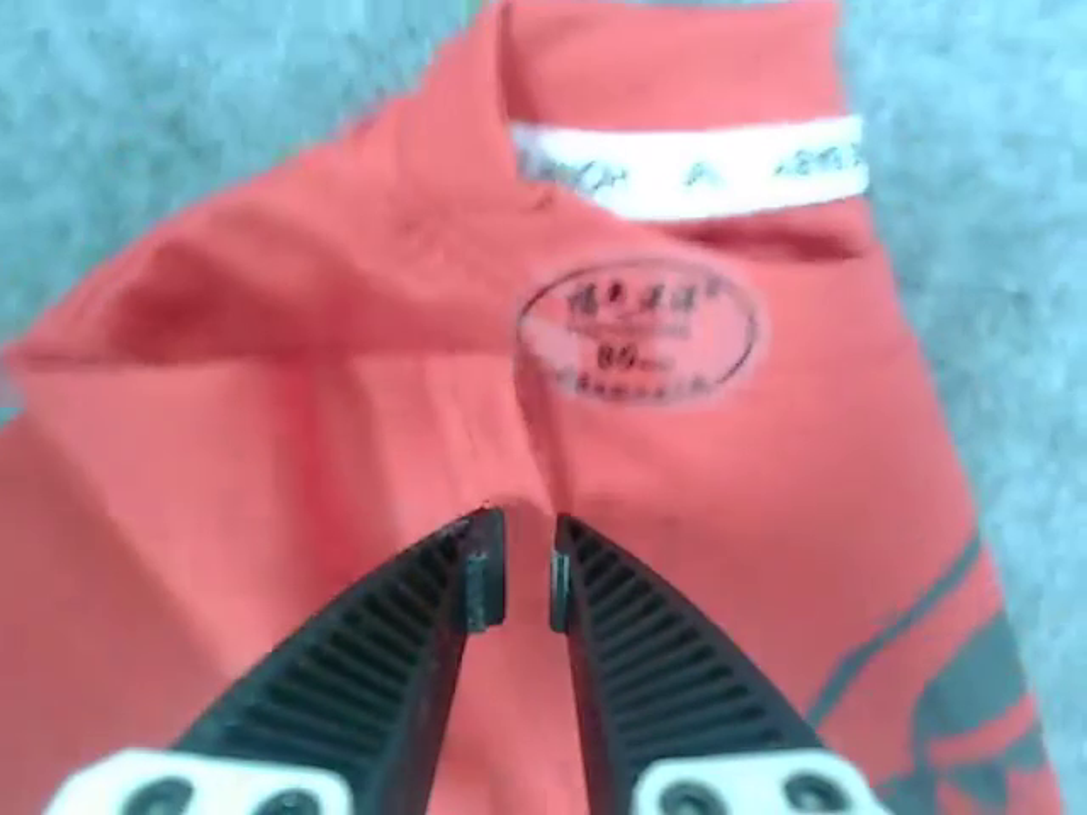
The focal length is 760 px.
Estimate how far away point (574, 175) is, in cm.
12.2
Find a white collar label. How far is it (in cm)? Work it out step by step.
Location: (680, 167)
Edges: (523, 175), (866, 164)
Size in pixels = √((866 - 523)² + (175 - 164)²) = 343 px
True size ≈ 5.9 cm
Depth = focal length × true size / size in pixels = 760 × 5.9 / 343 = 13.1 cm
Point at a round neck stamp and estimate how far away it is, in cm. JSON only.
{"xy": [637, 331], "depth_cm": 13.0}
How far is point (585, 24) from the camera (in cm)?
12.2
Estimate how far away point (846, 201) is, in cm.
12.9
